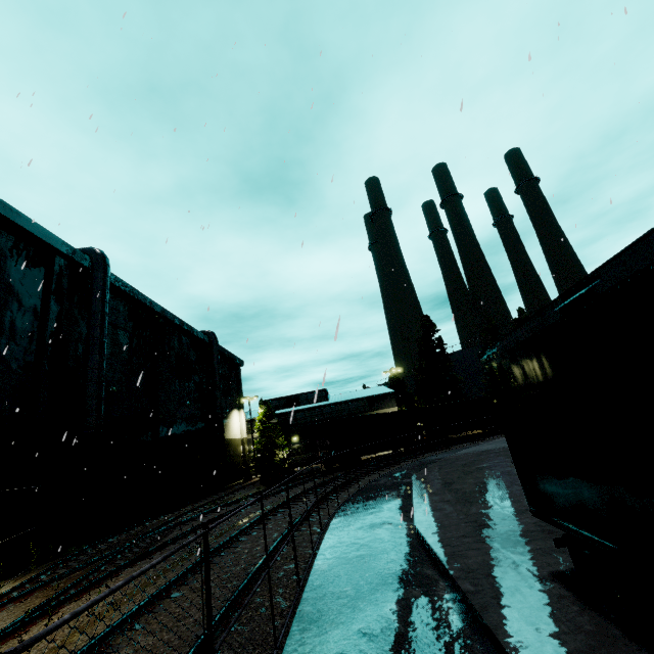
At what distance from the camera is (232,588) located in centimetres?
712

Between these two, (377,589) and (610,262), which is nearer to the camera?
(610,262)

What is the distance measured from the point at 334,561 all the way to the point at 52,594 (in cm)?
790

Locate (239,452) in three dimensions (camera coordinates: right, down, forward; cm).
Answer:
(-1119, 1603, 4188)

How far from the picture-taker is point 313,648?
479cm

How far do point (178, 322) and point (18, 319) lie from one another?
14165 millimetres

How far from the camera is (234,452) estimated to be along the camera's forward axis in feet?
132

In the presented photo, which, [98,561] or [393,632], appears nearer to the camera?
[393,632]

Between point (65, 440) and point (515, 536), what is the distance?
20.5 metres

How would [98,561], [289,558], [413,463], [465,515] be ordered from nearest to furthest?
[289,558]
[465,515]
[98,561]
[413,463]

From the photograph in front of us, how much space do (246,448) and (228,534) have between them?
107ft

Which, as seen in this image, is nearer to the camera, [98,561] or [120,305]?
[98,561]

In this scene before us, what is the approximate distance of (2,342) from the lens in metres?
14.9

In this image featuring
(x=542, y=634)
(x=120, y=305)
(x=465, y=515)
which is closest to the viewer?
(x=542, y=634)

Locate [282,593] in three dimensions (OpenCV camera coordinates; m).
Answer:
(-0.89, 5.33, 6.54)

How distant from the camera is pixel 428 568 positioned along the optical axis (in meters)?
7.18

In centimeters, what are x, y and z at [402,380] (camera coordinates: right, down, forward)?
(1424, 1017, 6200)

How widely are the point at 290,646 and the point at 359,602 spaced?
1.46 metres

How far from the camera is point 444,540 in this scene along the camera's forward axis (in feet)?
25.2

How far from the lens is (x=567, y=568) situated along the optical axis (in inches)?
212

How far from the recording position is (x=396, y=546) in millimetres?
8406

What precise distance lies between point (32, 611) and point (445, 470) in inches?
660

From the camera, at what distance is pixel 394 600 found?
18.9 ft
